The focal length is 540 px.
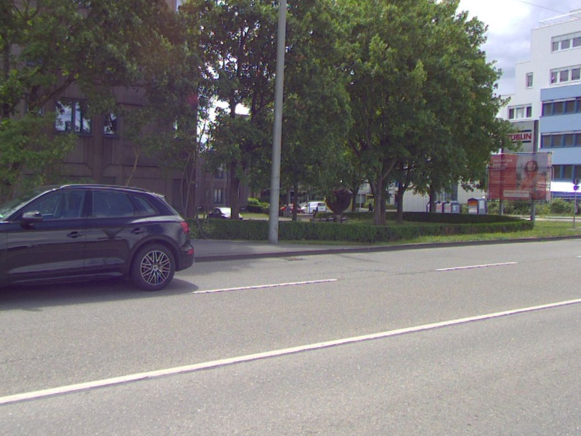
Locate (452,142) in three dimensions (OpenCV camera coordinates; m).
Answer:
(8.73, -4.04, 31.29)

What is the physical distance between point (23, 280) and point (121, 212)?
1.78m

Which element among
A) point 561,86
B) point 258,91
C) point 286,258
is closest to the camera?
point 286,258

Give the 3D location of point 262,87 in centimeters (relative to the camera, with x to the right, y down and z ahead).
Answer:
(-116, -491, 2107)

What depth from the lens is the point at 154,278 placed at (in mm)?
9147

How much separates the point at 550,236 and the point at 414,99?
8.54 metres

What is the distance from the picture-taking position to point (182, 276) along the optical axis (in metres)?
8.66

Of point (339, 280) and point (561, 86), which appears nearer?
point (339, 280)

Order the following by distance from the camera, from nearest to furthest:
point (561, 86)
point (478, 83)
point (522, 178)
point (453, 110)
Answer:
point (453, 110) < point (478, 83) < point (522, 178) < point (561, 86)

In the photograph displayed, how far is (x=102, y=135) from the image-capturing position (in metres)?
25.6

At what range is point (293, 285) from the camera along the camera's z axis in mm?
8929

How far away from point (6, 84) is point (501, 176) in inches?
1321

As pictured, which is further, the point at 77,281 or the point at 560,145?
the point at 560,145

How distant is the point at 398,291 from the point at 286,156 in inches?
507

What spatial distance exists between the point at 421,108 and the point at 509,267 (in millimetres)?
14330

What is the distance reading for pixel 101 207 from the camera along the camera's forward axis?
8.43 metres

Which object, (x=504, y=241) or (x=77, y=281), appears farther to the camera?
(x=504, y=241)

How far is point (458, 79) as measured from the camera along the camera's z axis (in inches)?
1015

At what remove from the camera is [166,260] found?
8.58m

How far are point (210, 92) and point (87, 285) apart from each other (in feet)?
37.0

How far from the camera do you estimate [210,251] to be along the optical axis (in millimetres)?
9156

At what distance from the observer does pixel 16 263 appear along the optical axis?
7127 millimetres

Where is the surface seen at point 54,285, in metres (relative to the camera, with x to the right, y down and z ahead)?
(-3.69, 1.04, 8.05)
